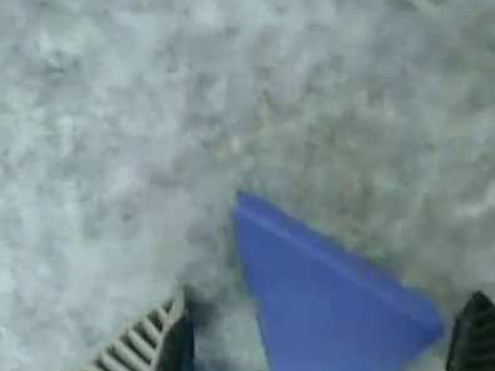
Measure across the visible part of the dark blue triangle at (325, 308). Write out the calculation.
Physical size ≈ 2.9 cm
Opposite edges: (258, 326), (408, 288)
Size in pixels = √((408 − 258)² + (326 − 288)²) = 155 px
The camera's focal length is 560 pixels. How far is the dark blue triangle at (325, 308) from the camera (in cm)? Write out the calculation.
Distance = focal length × physical size / size in pixels = 560 × 2.9 / 155 = 10.5 cm
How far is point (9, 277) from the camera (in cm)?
10.4
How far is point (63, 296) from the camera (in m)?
0.11
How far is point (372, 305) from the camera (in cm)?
10.0
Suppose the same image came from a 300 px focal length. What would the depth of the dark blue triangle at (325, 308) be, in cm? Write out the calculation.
Distance = focal length × physical size / size in pixels = 300 × 2.9 / 155 = 5.6 cm
